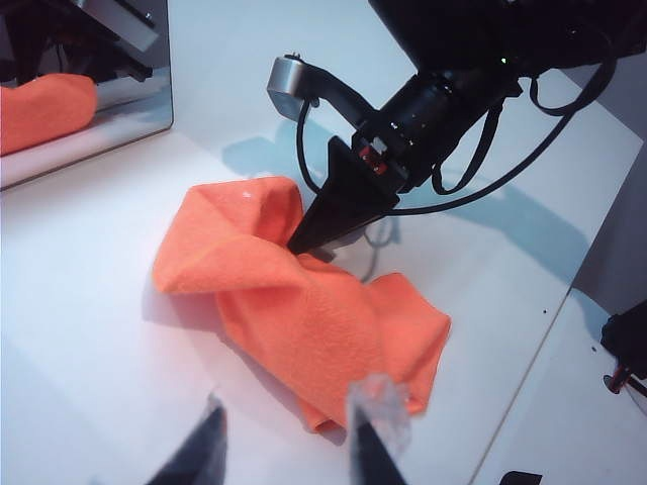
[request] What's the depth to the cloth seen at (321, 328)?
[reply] 10.1 inches
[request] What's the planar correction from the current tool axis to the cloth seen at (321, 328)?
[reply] 0.1 inches right, 3.4 inches down
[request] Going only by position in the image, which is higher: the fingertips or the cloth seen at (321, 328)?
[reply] the cloth seen at (321, 328)
